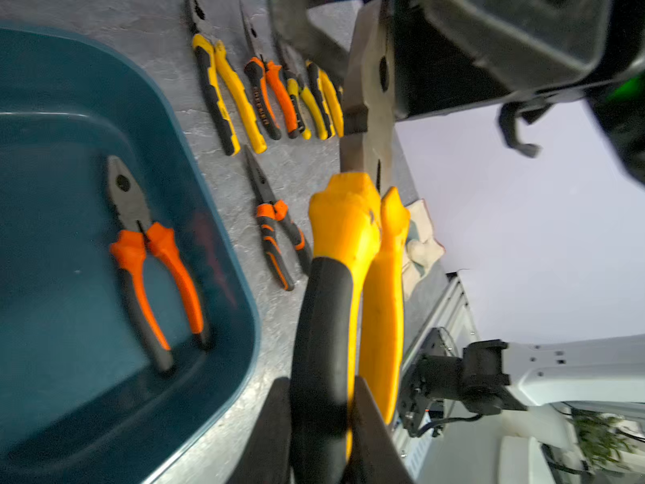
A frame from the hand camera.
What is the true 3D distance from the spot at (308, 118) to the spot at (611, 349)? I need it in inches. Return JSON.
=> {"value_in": 17.4}
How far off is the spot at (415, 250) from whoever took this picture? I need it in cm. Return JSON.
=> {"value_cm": 53.5}
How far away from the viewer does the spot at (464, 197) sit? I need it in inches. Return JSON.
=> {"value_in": 25.2}
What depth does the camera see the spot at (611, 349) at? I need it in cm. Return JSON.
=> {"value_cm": 29.5}
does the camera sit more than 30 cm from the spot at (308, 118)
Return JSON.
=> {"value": true}
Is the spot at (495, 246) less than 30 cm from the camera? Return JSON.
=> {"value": false}
